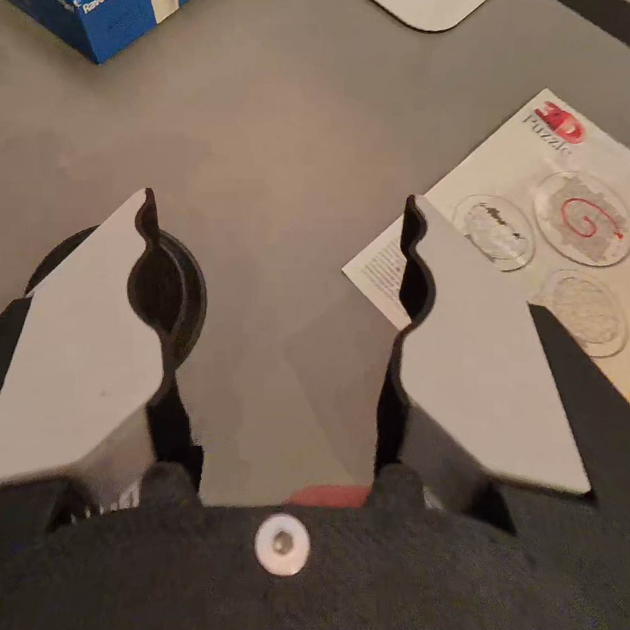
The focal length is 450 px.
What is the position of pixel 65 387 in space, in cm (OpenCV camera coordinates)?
(-4.0, 1.1, 7.2)

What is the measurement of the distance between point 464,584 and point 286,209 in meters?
0.22

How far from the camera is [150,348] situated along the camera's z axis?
0.257 ft

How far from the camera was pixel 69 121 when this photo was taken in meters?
0.24

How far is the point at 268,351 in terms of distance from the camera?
23.5 centimetres

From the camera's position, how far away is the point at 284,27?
11.24 inches

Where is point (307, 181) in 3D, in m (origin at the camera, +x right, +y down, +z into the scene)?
(-0.005, -0.083, 0.261)

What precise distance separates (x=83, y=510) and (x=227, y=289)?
0.18 meters

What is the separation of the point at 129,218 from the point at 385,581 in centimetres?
9.3

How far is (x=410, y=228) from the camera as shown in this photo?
0.12 meters

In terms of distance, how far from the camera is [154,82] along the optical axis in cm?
25.9

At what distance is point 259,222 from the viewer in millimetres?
250

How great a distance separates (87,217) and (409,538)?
23.8 cm

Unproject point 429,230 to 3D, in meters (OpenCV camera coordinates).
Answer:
(0.028, -0.023, 0.112)

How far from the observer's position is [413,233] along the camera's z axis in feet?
0.40

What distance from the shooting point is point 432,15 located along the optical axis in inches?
12.01
